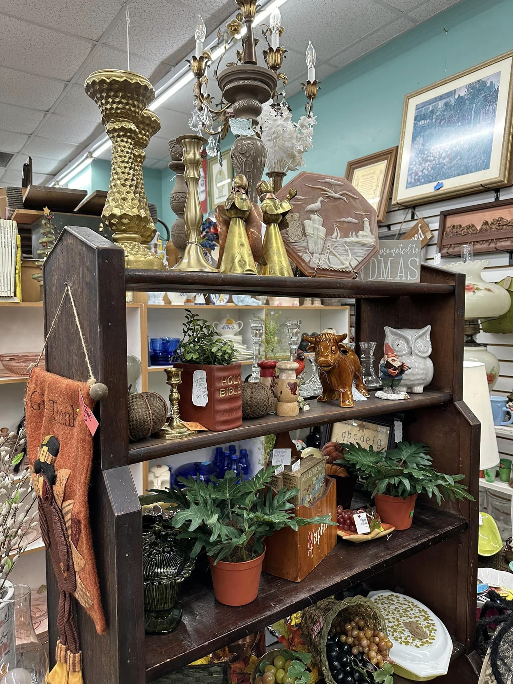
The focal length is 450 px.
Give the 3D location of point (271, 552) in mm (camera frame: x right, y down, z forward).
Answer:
(38, 530, 1141)

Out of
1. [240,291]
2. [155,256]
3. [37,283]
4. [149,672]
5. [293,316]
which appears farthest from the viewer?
[293,316]

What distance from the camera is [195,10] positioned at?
8.86 ft

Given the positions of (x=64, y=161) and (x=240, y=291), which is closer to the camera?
(x=240, y=291)

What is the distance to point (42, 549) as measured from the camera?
2.08 m

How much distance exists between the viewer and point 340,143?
3389 millimetres

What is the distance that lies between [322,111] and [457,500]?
122 inches

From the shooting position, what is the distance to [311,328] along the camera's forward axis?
384 centimetres

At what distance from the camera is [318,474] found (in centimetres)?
125

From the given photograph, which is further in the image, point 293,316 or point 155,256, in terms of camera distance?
point 293,316

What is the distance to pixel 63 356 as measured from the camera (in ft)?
3.14

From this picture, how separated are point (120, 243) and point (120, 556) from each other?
0.63 meters

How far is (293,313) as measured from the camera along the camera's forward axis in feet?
12.1

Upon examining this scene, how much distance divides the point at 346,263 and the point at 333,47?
8.36ft

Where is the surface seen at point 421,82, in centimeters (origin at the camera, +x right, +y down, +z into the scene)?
(103, -162, 283)

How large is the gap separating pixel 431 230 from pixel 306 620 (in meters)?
2.23

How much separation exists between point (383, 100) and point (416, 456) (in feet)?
8.48

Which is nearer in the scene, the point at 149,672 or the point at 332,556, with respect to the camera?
the point at 149,672

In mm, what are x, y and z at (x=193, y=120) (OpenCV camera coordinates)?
(-240, -841, 1725)

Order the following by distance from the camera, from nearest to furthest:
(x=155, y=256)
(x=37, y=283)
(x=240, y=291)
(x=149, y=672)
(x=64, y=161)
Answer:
(x=149, y=672) < (x=155, y=256) < (x=240, y=291) < (x=37, y=283) < (x=64, y=161)

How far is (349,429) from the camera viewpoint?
179cm

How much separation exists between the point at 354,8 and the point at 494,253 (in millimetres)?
1677

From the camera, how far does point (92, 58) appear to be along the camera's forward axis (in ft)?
10.4
